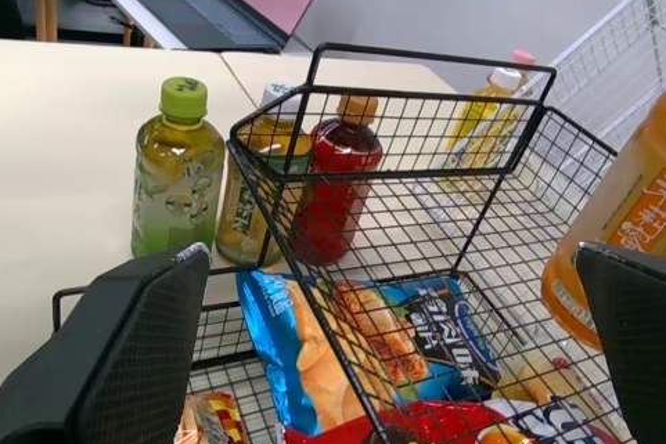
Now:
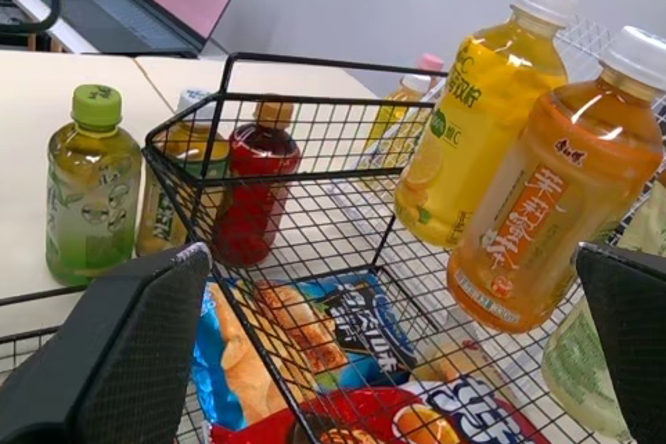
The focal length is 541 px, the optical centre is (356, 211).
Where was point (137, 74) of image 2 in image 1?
[223, 69]
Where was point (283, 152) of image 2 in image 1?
[366, 149]
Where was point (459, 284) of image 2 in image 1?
[556, 296]
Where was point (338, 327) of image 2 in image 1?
[418, 334]
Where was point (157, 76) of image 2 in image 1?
[241, 72]
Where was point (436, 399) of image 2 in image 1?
[525, 419]
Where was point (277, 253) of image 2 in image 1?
[359, 253]
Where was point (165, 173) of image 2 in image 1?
[248, 167]
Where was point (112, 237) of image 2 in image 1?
[194, 229]
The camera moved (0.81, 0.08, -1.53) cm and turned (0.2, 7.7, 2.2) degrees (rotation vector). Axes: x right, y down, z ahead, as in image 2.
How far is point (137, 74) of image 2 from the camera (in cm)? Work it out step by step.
In image 1: (223, 69)
Lens distortion: small
Without the rotation = (223, 69) rotated by (-0.2, -7.7, -2.2) degrees = (137, 72)
Disparity in y = 72 − 74 = -2 px, too small to triangulate
Depth ≈ 69.6 cm
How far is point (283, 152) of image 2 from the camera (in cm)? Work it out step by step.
In image 1: (366, 149)
Lens distortion: small
Without the rotation = (366, 149) rotated by (-0.2, -7.7, -2.2) degrees = (291, 152)
Disparity in x = 291 − 283 = 8 px, too small to triangulate
Depth ≈ 42.1 cm
